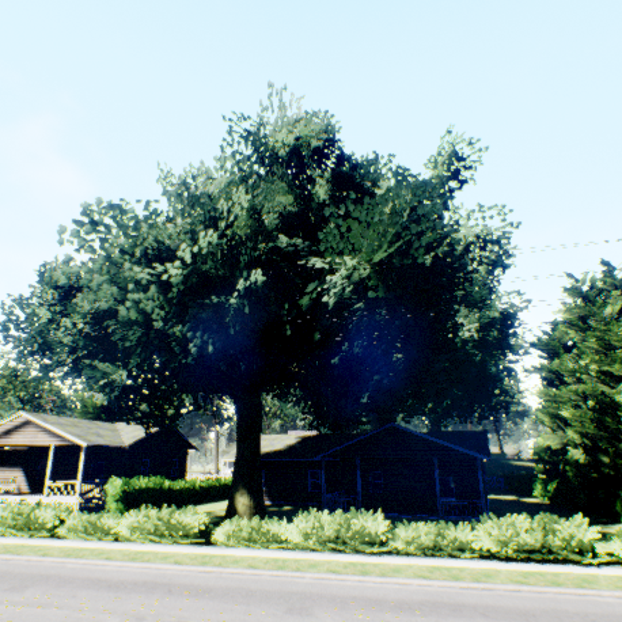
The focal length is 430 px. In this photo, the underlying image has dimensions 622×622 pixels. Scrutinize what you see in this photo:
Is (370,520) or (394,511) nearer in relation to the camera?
(370,520)

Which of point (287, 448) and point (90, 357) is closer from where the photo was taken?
point (90, 357)

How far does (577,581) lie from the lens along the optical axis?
40.4ft

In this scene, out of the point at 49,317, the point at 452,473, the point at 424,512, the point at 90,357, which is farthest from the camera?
the point at 452,473

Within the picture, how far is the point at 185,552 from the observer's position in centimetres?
1576

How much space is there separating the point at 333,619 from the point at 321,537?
22.7ft

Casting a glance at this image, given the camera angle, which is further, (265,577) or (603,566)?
(603,566)

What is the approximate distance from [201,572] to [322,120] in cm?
2139

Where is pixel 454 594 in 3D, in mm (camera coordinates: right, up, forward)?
(3813, -7581, 11404)

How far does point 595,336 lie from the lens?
103ft

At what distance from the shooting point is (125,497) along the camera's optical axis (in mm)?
27277

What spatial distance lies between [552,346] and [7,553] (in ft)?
139

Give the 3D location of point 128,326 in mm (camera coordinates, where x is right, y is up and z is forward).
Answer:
(-8183, -709, 19049)

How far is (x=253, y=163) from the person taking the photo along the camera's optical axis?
27261 millimetres

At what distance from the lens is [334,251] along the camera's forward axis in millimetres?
22025

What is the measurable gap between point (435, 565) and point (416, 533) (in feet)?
6.44

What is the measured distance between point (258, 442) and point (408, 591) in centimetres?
1300

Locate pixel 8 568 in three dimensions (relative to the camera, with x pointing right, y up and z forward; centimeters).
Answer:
(-998, -849, 1349)

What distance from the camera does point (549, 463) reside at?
37.9 m

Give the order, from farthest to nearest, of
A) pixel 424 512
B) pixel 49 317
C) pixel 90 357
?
pixel 424 512 → pixel 49 317 → pixel 90 357

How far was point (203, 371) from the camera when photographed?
20605 millimetres

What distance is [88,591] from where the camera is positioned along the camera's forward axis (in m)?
11.1

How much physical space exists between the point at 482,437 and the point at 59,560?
2946 centimetres
